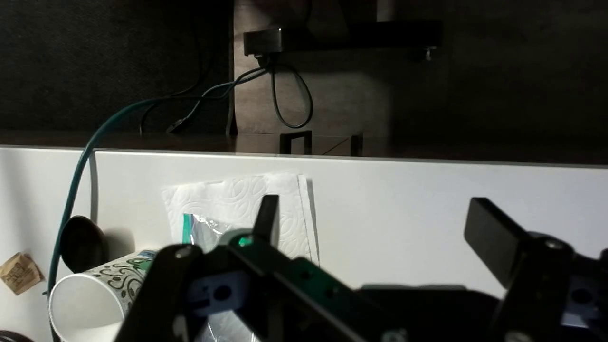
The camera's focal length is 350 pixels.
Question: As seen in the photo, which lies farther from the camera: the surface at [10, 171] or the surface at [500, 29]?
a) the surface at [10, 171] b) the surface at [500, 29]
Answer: b)

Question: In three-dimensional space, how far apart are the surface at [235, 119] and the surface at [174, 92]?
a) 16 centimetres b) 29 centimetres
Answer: b)

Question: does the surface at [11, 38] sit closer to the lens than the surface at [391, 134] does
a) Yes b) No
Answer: b)

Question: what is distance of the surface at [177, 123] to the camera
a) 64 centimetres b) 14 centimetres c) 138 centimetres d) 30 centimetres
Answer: c)

